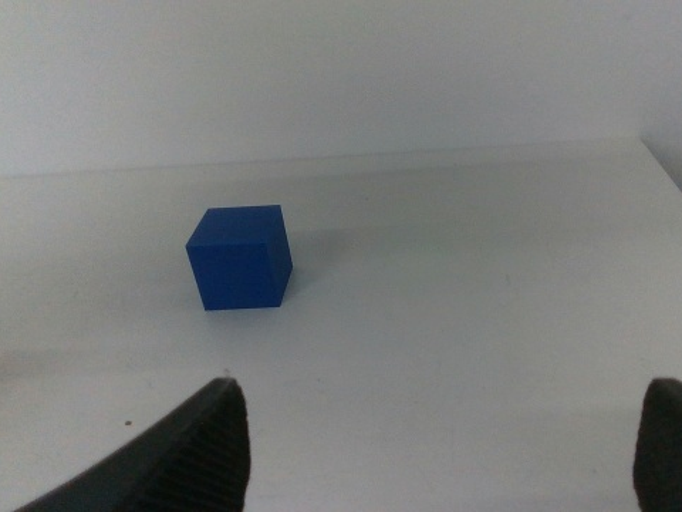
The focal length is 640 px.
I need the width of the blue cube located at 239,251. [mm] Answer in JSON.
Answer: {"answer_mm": 66}
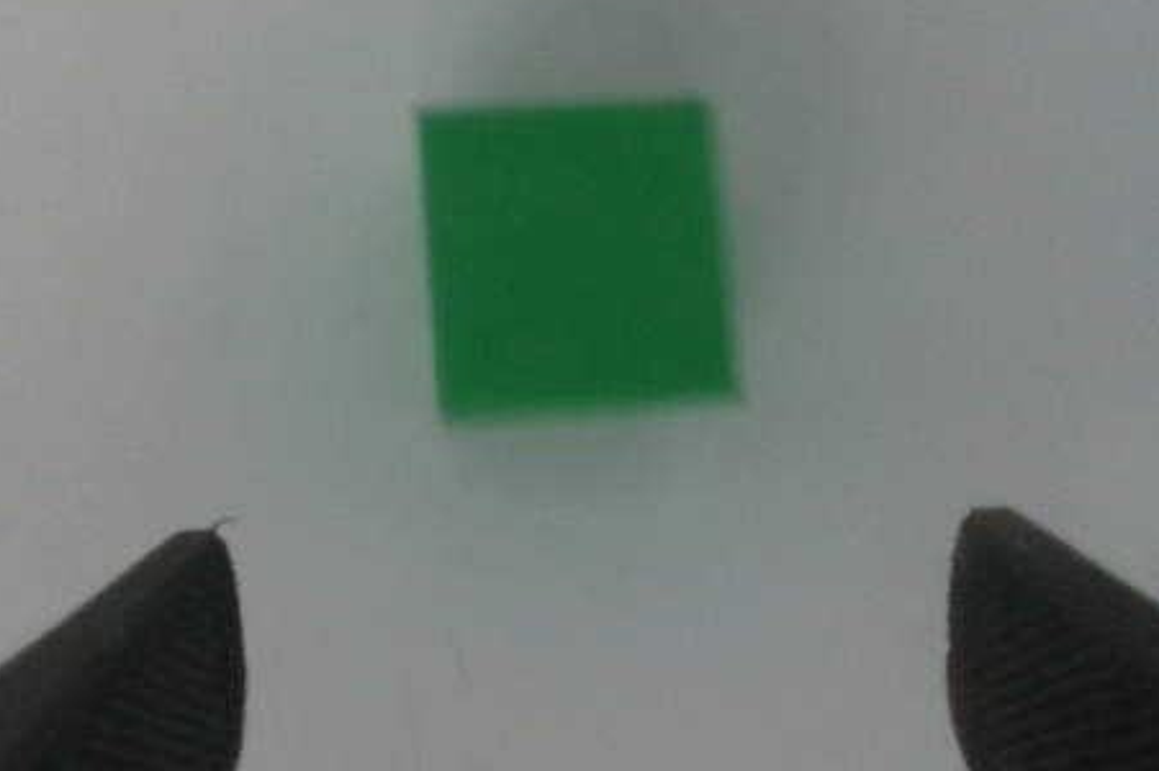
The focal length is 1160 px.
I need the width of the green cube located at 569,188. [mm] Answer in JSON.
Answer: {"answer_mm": 49}
